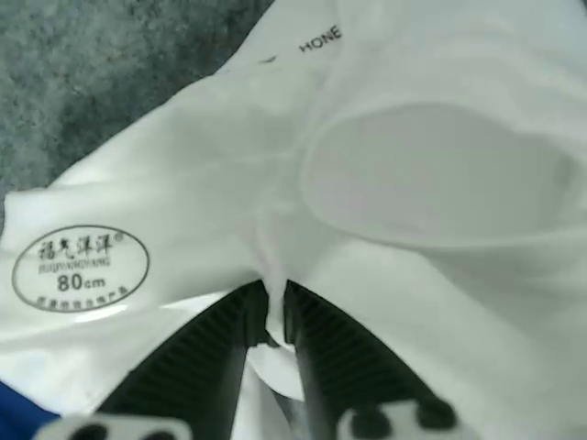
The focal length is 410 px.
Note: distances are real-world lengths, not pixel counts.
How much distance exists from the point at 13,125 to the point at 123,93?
0.138 feet

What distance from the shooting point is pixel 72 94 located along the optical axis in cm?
14.1

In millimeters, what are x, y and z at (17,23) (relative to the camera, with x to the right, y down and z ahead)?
(-89, -65, 134)

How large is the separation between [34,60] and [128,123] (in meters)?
0.036

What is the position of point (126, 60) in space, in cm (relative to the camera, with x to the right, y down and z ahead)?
(-5.4, -5.3, 13.6)

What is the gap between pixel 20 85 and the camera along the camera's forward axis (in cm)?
14.0

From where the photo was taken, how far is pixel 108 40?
135 mm

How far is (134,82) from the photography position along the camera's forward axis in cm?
13.8

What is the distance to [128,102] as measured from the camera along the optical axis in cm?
14.1

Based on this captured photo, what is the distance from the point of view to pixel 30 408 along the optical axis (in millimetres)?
144

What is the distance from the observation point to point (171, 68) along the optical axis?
13.7cm

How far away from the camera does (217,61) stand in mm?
136

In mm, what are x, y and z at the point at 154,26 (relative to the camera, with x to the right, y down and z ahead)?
(-44, -62, 132)

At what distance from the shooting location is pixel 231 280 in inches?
5.96

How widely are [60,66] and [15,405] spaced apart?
0.117 meters
